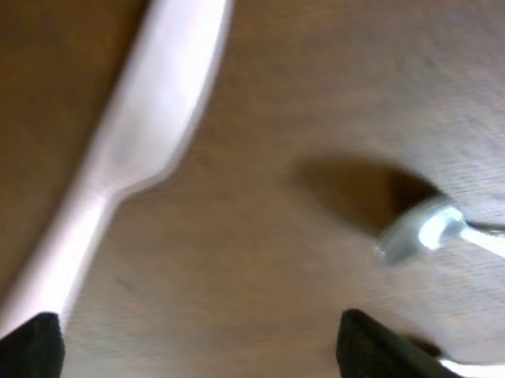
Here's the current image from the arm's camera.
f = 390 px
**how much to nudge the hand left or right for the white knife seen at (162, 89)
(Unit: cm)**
left 1.1 centimeters

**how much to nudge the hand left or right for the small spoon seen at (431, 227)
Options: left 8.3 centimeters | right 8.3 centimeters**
right 8.3 centimeters

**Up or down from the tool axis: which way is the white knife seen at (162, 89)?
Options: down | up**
up

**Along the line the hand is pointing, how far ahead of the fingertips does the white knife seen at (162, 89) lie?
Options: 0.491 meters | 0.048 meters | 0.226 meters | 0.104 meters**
0.048 meters

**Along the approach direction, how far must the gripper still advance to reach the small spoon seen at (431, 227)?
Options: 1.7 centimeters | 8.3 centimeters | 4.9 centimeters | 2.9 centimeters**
4.9 centimeters

